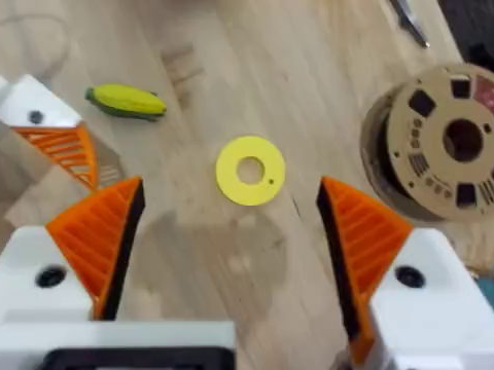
1. Find the depth of the cardboard spool. Report lengths in inches.
19.0 inches
2. Could you tell me whether the vegetable would fit into a gap 1 inch wide? Return a boolean.
False
3. Roughly how long would you say the vegetable is (inches)?
3.7 inches
4. Between the cardboard spool at column 455, row 141 and the vegetable at column 126, row 100, how far is it (inches)?
16.4 inches
